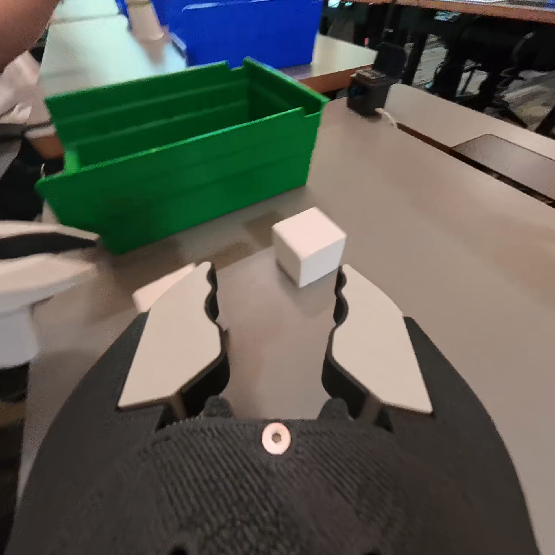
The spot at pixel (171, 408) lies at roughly 62 mm from the camera.
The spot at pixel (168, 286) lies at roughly 184 mm from the camera.
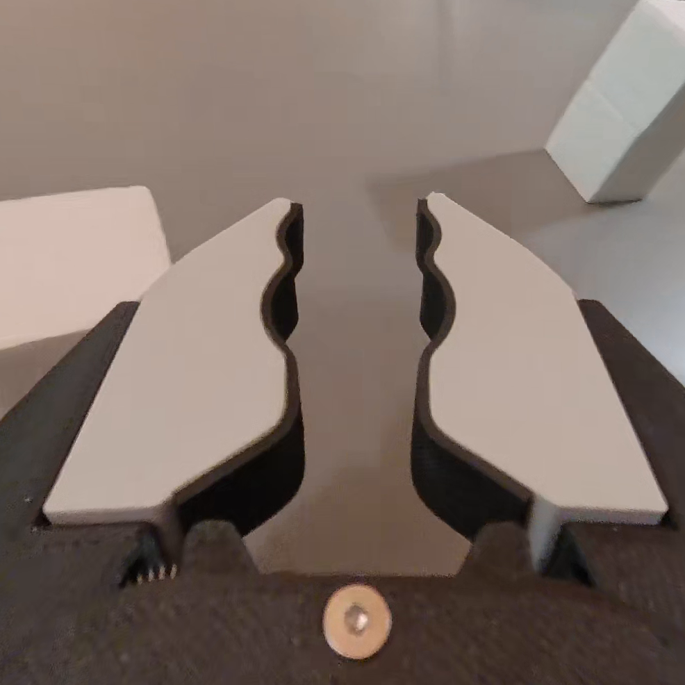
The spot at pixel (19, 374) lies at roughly 150 mm from the camera.
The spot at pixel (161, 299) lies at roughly 95 mm from the camera.
